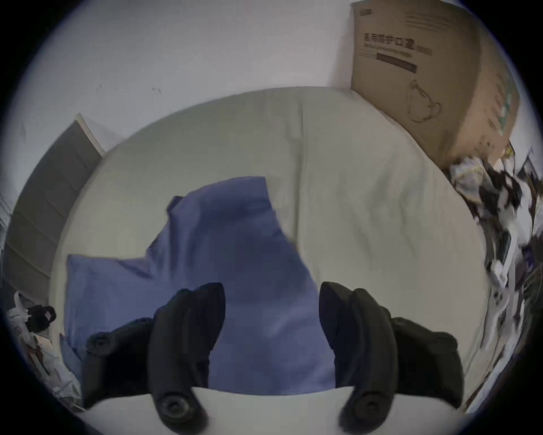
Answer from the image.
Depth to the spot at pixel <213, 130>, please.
Roughly 14.6 inches
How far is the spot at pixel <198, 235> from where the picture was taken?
Roughly 8.8 inches
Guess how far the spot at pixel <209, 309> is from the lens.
Roughly 3.3 inches
